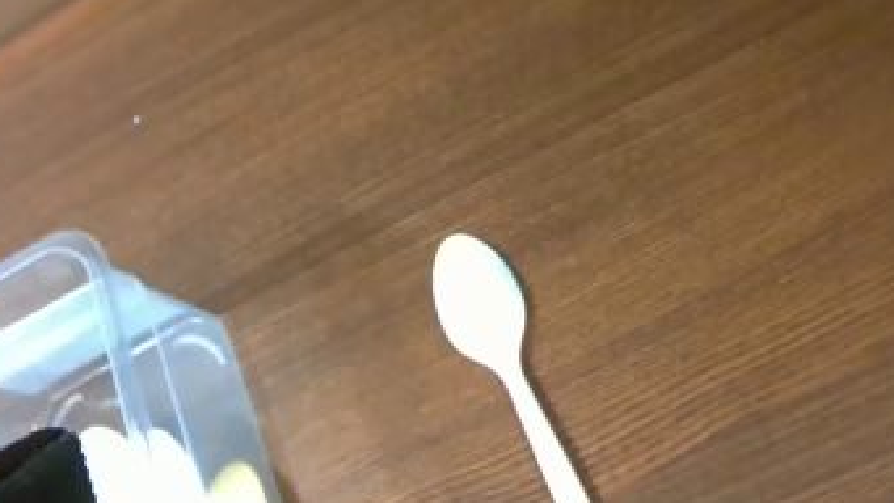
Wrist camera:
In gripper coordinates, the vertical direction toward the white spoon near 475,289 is down.
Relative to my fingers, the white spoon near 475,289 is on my left.
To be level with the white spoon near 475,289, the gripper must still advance 24.4 centimetres.
